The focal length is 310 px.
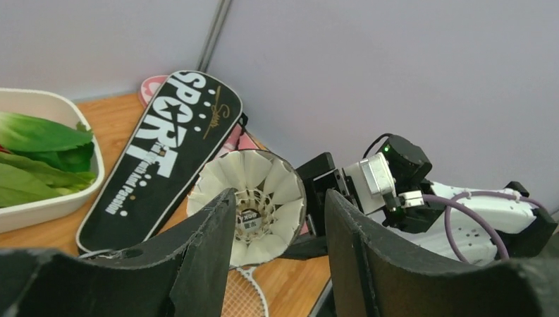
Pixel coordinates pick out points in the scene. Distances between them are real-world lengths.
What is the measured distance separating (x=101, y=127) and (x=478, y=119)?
2.877 feet

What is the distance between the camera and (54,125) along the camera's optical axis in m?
0.521

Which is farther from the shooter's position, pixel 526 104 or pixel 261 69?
pixel 261 69

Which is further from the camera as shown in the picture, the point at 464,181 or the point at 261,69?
the point at 261,69

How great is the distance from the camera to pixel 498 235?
0.494m

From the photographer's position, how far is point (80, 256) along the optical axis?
1.511 ft

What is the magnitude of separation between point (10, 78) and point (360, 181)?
69.6cm

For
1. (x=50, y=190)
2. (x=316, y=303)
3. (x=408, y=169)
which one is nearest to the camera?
(x=408, y=169)

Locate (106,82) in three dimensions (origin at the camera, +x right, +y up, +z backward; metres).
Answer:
(-0.444, 0.196, -0.782)

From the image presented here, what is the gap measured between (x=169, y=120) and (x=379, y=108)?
550 mm

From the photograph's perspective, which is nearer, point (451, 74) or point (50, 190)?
point (50, 190)

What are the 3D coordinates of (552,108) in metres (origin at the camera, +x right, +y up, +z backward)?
(0.574, 0.105, -0.627)

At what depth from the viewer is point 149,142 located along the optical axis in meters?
0.711

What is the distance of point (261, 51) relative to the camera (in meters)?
0.923

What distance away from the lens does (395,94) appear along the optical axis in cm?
77.5

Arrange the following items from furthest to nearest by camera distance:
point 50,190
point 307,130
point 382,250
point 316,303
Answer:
point 307,130 > point 316,303 > point 50,190 > point 382,250

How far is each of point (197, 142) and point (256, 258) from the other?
2.148ft

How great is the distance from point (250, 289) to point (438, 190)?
374 millimetres

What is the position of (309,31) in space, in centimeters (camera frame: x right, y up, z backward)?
(8.1, 34.8, -83.1)

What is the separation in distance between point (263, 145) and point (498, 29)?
69.1cm

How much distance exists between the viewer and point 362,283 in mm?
79

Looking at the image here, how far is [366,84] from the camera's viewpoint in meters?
0.802

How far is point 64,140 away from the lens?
1.650ft
